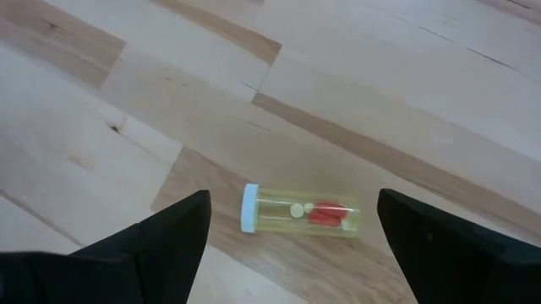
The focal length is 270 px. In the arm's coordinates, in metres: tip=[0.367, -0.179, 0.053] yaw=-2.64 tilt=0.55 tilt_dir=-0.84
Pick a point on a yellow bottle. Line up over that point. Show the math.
Yellow bottle: pixel (279, 210)
Spot straight below the gripper: (303, 203)
Offset right in the picture: about -0.015 m
Offset up in the picture: about -0.004 m
Picture right, in the arm's axes = (cos(yaw), sin(yaw)) = (cos(-2.64), sin(-2.64)) = (-0.877, -0.481)
Picture up, in the arm's axes = (-sin(yaw), cos(yaw)) = (0.481, -0.877)
Move = offset right * picture right + offset up * picture up = -0.015 * (-0.877, -0.481) + (-0.004) * (0.481, -0.877) = (0.011, 0.011) m
New position = tip + move = (0.367, -0.179) + (0.011, 0.011) = (0.378, -0.168) m
Distance to move = sqrt(0.011^2 + 0.011^2) = 0.016 m
Lined up already (within 0.02 m)? 0.016 < 0.02, so yes
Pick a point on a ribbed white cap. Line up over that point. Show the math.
Ribbed white cap: pixel (248, 214)
Spot straight below the gripper: (303, 203)
Offset right in the picture: about -0.030 m
Offset up in the picture: about -0.006 m
Picture right, in the arm's axes = (cos(yaw), sin(yaw)) = (cos(-2.64), sin(-2.64)) = (-0.877, -0.481)
Picture up, in the arm's axes = (-sin(yaw), cos(yaw)) = (0.481, -0.877)
Move = offset right * picture right + offset up * picture up = -0.030 * (-0.877, -0.481) + (-0.006) * (0.481, -0.877) = (0.023, 0.020) m
New position = tip + move = (0.367, -0.179) + (0.023, 0.020) = (0.390, -0.159) m
Distance to move = sqrt(0.023^2 + 0.020^2) = 0.030 m
Lined up already (within 0.02 m)? 0.030 >= 0.02, so no
